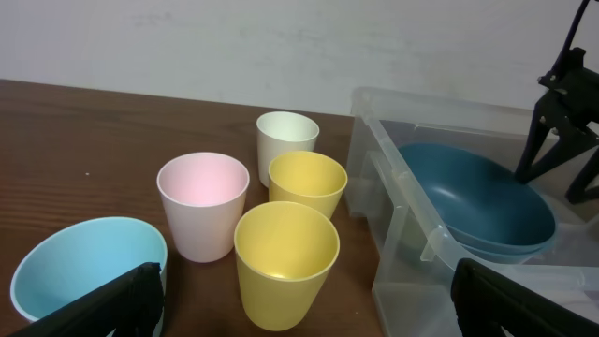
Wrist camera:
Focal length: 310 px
Q1. To slide the blue cup seen at x=100, y=247 toward the centre of the photo, which side of it should I push, right or left? Format: JSON
A1. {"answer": "left"}

Q2. If the photo were cut vertically halfway between the blue cup seen at x=100, y=247 and the pink cup seen at x=202, y=181, would the blue cup seen at x=100, y=247 be on the left or right piece? Format: JSON
A2. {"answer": "left"}

Q3. Which side should I shove the pink cup seen at x=202, y=181 from, left or right, so it slides out of the frame across the more distant side edge? Format: JSON
A3. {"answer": "left"}

Q4. If a scanner read this picture from top to bottom, which of the white cup seen at x=287, y=130 or the blue cup seen at x=100, y=247 would get scanned last? Format: JSON
A4. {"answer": "the blue cup"}

